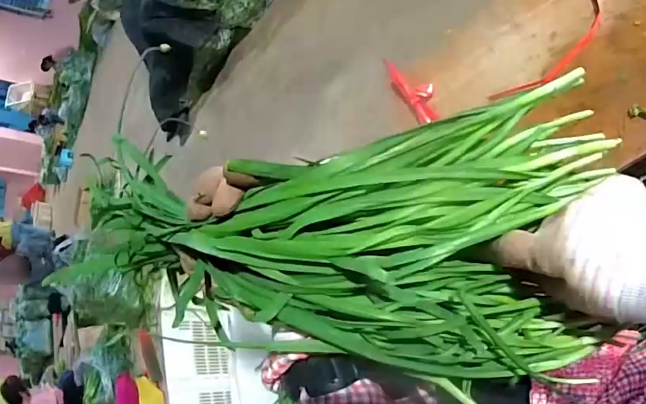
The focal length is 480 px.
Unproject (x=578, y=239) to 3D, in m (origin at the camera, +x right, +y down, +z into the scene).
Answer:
(0.137, 0.020, 0.233)

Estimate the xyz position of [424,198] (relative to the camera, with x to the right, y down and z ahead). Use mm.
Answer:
(64, -2, 299)

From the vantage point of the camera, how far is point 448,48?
30.10 inches

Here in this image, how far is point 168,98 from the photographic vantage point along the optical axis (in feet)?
7.420

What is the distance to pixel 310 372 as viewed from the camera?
336 mm

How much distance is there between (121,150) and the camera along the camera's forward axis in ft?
1.321

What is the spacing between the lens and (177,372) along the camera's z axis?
1.286 meters

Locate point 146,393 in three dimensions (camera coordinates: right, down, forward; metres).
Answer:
(-0.928, 0.915, 2.152)

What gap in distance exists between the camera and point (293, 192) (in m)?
0.316

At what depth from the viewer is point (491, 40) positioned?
691mm

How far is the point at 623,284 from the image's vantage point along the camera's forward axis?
0.216 m

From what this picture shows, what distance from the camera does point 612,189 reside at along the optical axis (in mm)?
246
